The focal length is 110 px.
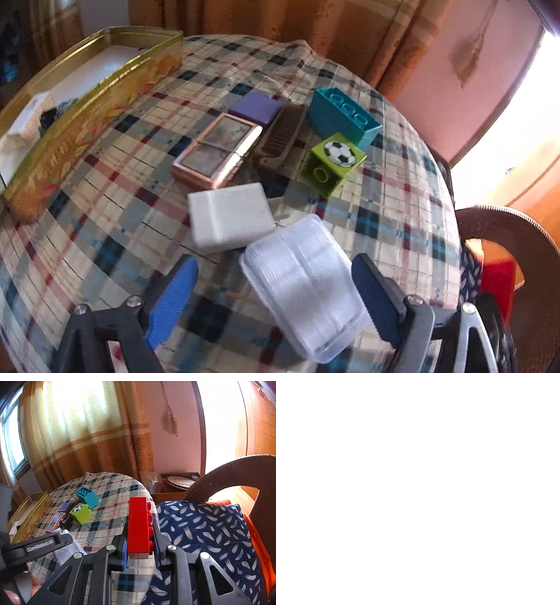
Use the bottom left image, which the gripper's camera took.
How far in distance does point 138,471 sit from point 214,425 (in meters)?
0.853

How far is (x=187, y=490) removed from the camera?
32.8 centimetres

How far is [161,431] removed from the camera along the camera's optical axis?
68.2cm

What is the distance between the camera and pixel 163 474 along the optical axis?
86.9cm

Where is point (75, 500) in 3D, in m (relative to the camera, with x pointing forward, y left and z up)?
(0.317, 0.204, -0.021)

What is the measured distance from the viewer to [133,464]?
65.0cm

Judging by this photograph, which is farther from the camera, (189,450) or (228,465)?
(189,450)

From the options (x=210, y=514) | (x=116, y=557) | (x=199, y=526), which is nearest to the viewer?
(x=116, y=557)

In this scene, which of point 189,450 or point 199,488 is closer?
point 199,488

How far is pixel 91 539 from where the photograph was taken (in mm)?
178

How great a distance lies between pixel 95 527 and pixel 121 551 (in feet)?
0.496

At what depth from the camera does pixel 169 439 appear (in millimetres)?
715

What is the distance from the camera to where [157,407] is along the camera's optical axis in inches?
22.89

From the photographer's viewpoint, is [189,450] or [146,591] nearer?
[146,591]

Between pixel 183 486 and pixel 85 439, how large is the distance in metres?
0.704

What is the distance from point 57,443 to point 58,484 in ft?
1.154

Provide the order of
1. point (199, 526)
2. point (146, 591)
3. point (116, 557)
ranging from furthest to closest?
1. point (199, 526)
2. point (146, 591)
3. point (116, 557)

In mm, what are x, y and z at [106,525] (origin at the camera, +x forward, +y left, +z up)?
(199, 61, -62)

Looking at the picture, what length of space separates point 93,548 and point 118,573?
7.0 centimetres

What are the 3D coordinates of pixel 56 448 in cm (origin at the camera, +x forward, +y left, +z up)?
(54.8, 55.5, 31.2)

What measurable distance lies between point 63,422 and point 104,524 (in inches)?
29.35

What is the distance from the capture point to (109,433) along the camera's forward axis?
61.3 cm

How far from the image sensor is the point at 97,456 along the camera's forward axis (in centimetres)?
62.2
